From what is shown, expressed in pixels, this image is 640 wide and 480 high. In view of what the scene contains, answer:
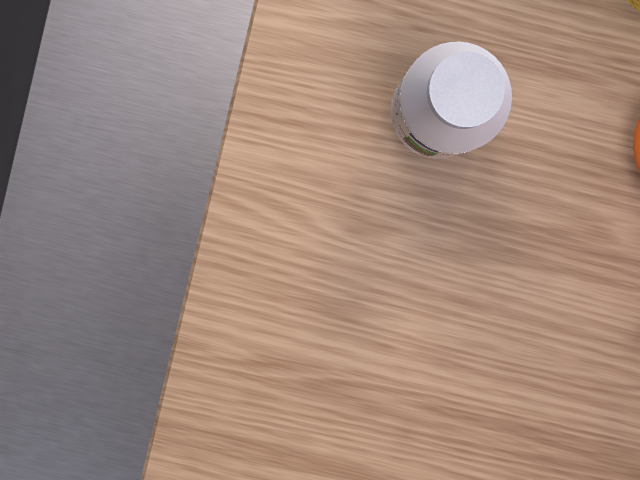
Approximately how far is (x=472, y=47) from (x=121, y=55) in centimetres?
74.1

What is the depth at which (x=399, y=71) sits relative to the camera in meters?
0.606

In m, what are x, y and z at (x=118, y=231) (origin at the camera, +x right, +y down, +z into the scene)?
(-0.199, -0.008, 1.211)

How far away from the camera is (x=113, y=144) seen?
1.208m

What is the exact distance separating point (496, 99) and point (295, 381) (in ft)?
0.639

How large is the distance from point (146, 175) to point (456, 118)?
75.5 cm

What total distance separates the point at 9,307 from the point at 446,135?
31.32 inches

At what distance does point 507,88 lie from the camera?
20.41 inches

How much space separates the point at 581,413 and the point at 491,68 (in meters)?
0.208

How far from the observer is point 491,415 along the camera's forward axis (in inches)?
24.09

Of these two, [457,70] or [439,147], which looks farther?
[439,147]

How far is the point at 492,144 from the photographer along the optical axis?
60.7 cm

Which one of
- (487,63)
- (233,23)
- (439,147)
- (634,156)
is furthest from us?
(233,23)

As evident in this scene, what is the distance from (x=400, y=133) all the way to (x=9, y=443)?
76.5 cm

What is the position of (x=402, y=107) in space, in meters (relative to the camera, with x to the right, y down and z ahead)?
(0.035, -0.057, 0.526)

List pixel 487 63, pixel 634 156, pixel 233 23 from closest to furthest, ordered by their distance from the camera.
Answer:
pixel 487 63 < pixel 634 156 < pixel 233 23

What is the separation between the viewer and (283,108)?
1.991 feet

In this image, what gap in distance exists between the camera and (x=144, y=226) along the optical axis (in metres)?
1.211

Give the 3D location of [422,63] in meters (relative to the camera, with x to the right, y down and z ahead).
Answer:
(0.043, -0.074, 0.517)

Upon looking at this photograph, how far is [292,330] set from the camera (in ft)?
2.003

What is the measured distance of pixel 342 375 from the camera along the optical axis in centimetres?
61.1

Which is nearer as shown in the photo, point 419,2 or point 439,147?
point 439,147
